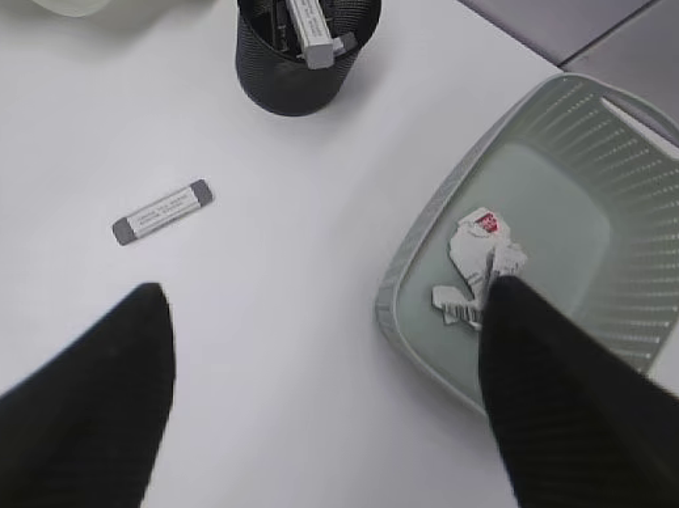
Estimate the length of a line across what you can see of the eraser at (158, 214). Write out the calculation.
Physical size ~ 6.4 cm
Opposite edges: (115, 236), (209, 189)
Size in the image = sqrt((209 - 115)**2 + (236 - 189)**2) = 105 px
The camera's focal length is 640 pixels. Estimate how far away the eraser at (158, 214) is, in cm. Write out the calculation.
Depth = focal length * physical size / size in the image = 640 * 6.4 / 105 = 39.0 cm
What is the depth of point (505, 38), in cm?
48.4
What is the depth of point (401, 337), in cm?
34.4
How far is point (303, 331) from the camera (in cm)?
41.6
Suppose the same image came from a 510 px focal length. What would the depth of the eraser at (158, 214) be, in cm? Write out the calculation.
Depth = focal length * physical size / size in the image = 510 * 6.4 / 105 = 31.1 cm
